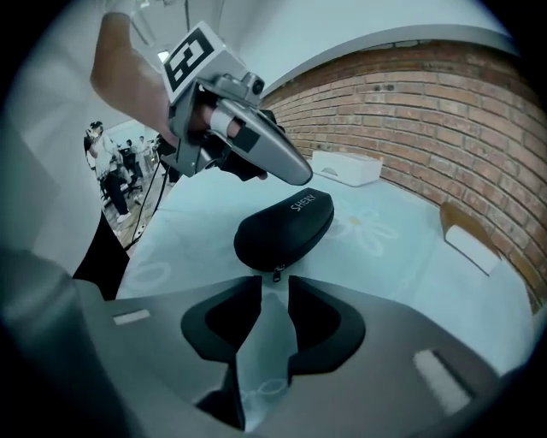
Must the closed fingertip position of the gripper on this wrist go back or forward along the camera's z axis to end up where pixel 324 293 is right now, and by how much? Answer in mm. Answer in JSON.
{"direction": "back", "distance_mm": 35}

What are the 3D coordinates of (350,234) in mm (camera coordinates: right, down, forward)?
(116, 30, 180)

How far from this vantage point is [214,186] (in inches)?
13.49

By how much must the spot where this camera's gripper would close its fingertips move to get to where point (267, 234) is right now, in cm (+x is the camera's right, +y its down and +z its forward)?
(0.1, -3.6, 0.1)

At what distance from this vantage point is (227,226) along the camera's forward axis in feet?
0.639

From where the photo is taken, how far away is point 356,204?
0.268 m

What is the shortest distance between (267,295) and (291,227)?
0.219ft

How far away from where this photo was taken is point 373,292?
0.102m

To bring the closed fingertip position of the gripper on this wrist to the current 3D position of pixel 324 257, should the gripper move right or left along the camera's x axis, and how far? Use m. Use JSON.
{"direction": "right", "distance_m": 0.067}

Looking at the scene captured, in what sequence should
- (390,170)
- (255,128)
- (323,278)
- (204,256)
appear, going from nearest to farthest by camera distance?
(255,128)
(323,278)
(204,256)
(390,170)

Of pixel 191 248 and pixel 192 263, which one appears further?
pixel 191 248

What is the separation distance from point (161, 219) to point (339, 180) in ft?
1.606

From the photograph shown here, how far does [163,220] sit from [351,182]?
49.2cm

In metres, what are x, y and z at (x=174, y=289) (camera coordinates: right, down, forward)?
(-0.103, 0.077, 0.103)

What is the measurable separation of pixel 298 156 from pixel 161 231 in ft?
0.774

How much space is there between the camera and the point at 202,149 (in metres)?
0.122

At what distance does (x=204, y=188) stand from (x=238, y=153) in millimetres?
282

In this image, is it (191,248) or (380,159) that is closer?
(191,248)

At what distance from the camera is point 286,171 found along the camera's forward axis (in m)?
0.113

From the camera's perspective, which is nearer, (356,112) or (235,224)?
(235,224)

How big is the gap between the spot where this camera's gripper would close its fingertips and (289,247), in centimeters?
3.2

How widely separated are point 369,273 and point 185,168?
250 millimetres

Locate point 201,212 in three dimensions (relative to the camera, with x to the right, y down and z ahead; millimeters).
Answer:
(-140, -5, 227)

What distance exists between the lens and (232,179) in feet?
1.316

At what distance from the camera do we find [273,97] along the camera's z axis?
1.161m

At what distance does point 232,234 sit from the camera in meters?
0.178

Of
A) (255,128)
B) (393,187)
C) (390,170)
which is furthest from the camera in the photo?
(390,170)
